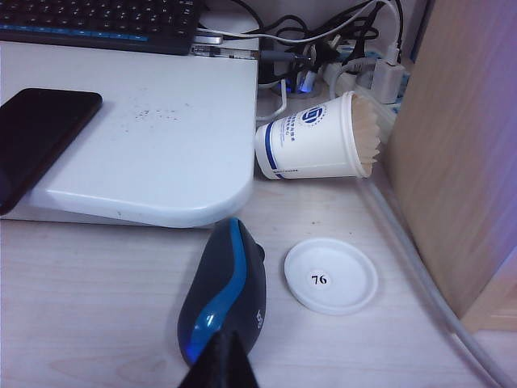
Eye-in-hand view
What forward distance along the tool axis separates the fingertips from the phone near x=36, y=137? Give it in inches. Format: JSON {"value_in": 7.6}
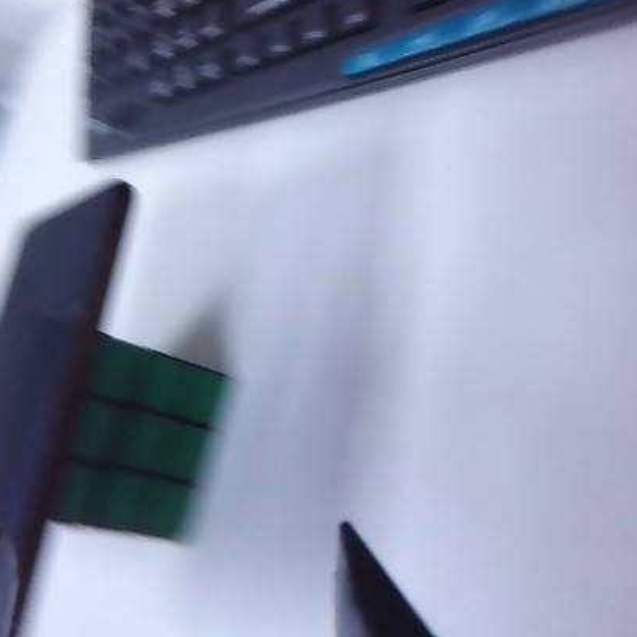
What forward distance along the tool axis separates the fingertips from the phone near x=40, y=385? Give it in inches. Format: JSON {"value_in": 3.9}
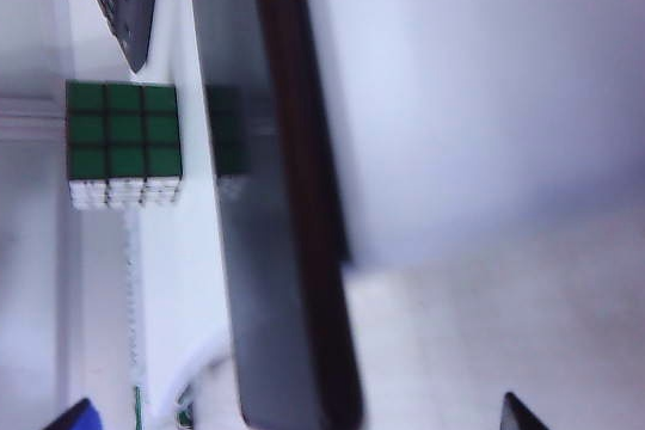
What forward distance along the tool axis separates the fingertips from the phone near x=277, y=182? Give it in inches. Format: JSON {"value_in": 1.2}
